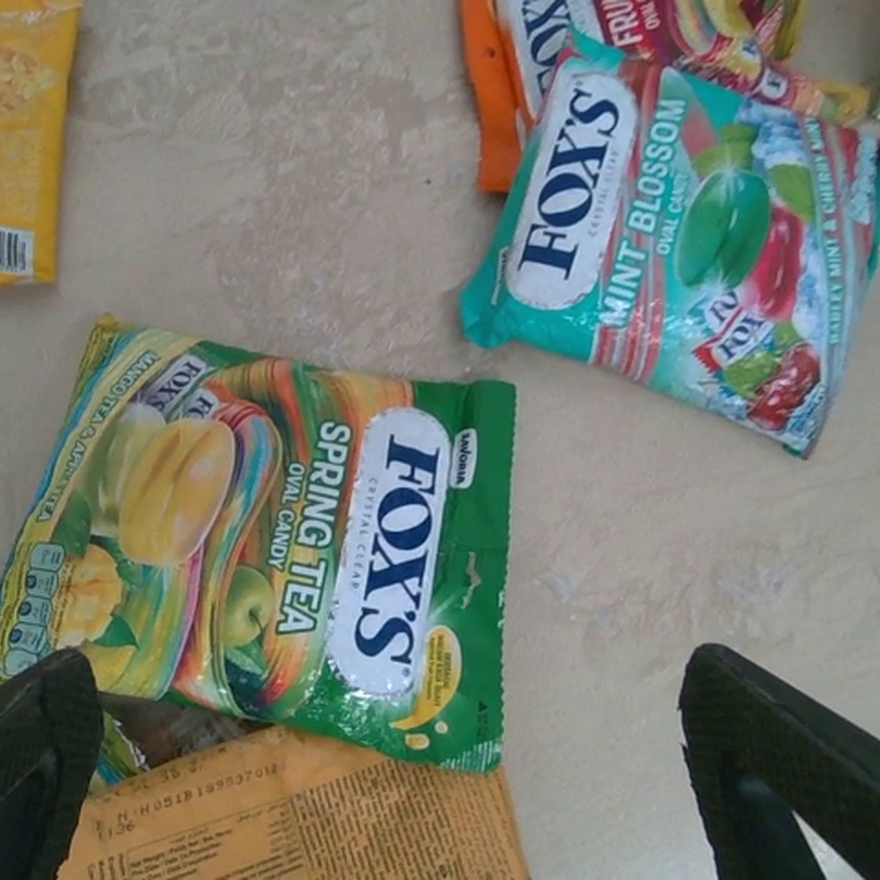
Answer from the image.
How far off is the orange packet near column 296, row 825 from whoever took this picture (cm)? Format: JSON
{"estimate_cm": 20.8}
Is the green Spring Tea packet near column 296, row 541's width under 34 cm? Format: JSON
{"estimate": true}
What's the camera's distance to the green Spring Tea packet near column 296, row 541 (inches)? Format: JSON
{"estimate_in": 9.0}
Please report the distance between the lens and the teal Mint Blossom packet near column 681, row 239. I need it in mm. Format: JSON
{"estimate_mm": 261}
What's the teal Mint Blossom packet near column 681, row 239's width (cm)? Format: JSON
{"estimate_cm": 14.1}
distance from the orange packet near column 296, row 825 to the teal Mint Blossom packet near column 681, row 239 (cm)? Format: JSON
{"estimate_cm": 23.6}
